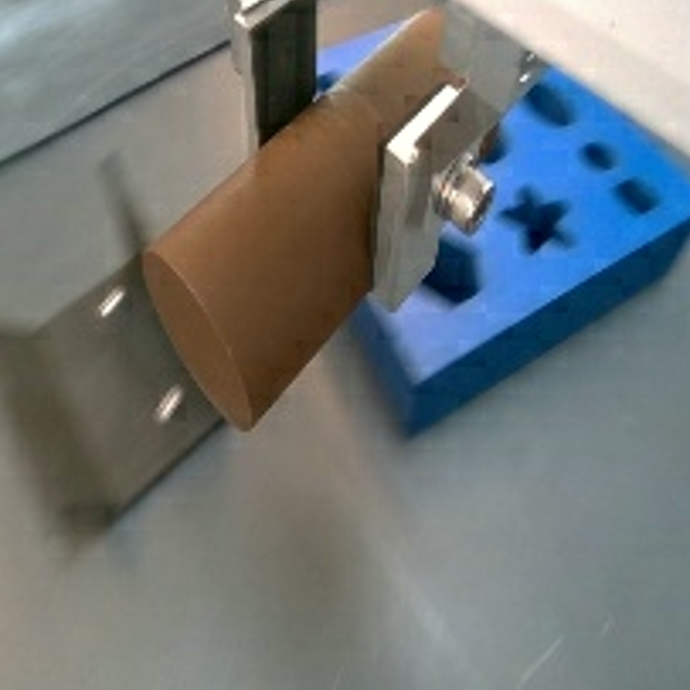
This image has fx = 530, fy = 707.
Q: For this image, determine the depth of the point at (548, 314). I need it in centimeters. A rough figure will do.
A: 32 cm
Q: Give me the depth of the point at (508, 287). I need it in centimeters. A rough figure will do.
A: 31 cm
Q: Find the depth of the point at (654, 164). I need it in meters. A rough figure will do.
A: 0.37 m
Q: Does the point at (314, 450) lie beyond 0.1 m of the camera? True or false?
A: True
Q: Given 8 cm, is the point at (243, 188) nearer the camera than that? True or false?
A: False
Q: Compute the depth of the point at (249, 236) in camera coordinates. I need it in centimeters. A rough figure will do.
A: 11 cm
